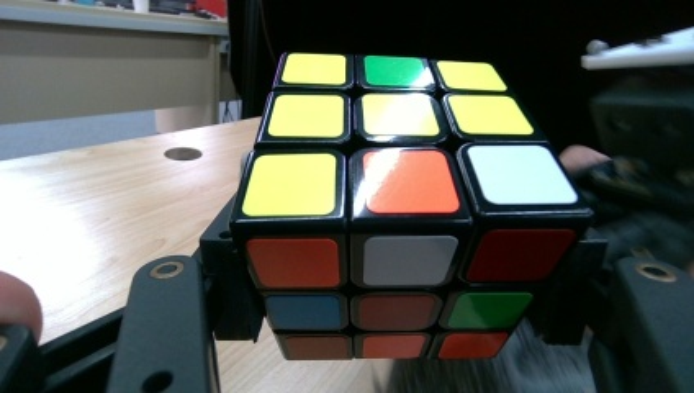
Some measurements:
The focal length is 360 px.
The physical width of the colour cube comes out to 6.3 cm.
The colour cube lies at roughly 6.3 cm from the camera.
